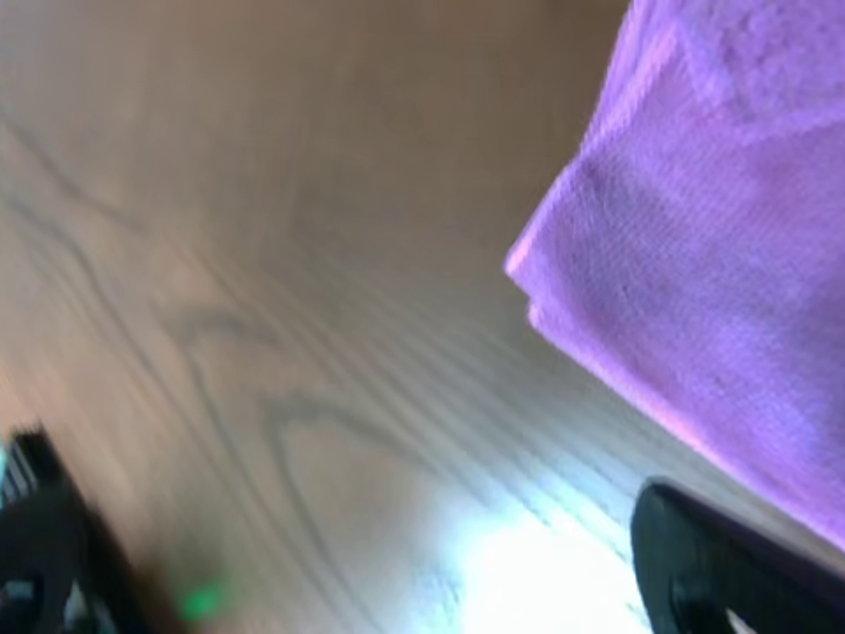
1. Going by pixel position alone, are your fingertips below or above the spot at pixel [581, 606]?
Above
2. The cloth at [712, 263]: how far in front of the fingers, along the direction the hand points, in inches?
1.9 inches
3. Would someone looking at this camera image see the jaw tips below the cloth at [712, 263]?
Yes
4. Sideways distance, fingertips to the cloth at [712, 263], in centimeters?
Right: 8.0 centimeters
